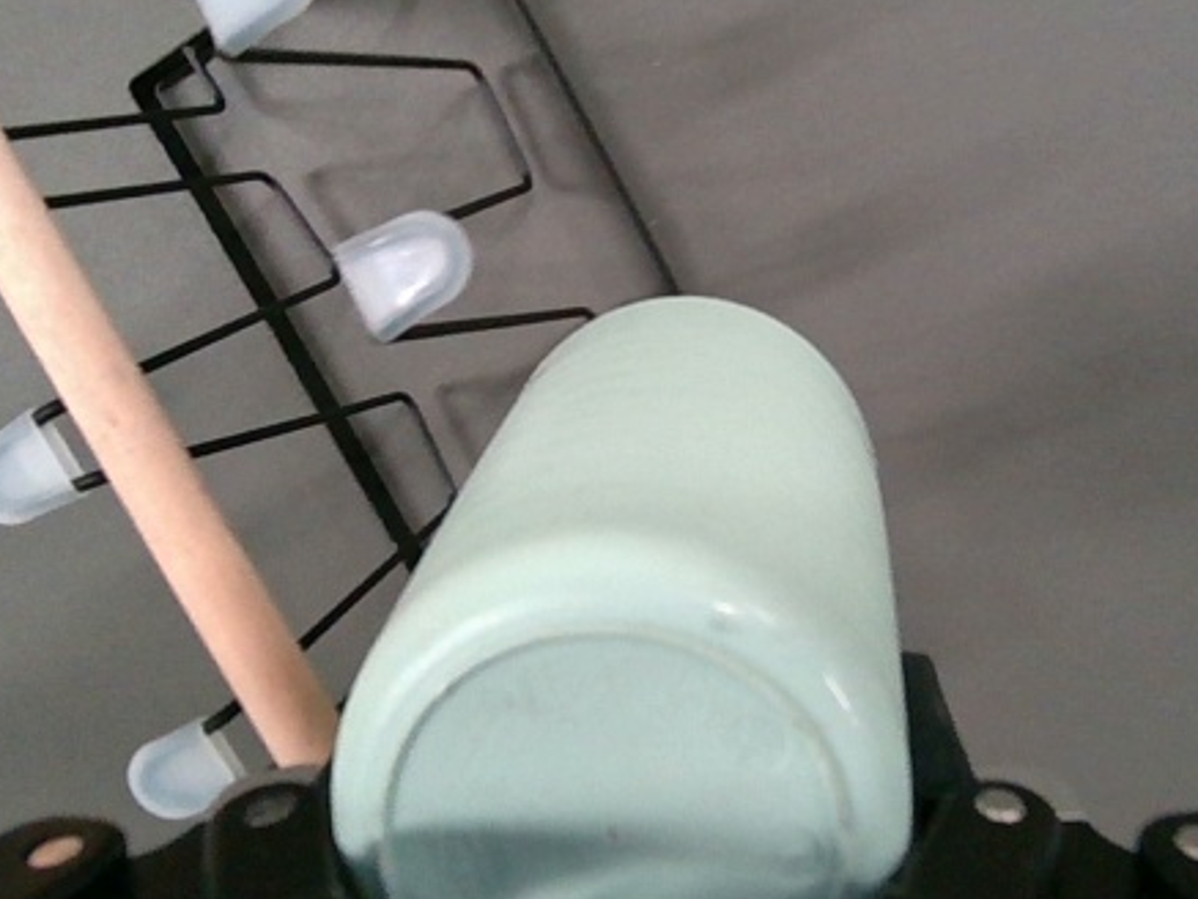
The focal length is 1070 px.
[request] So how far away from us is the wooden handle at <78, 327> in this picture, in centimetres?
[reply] 18.7cm
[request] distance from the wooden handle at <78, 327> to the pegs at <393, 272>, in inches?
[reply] 2.2in
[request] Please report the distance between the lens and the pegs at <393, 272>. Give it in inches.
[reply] 7.9in
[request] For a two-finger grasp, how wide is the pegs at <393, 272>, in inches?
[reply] 1.0in
